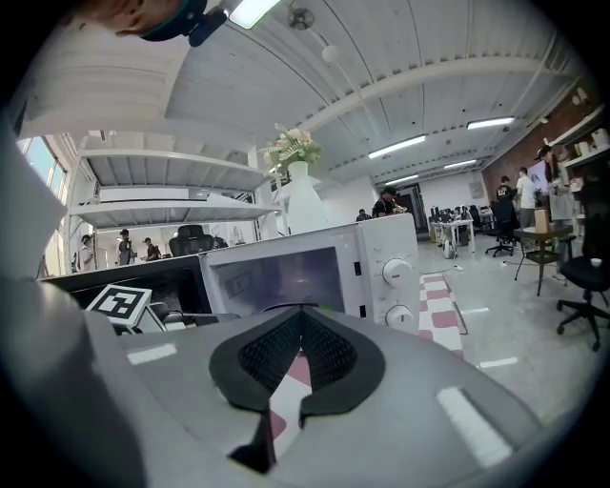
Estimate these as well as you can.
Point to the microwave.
(315, 267)
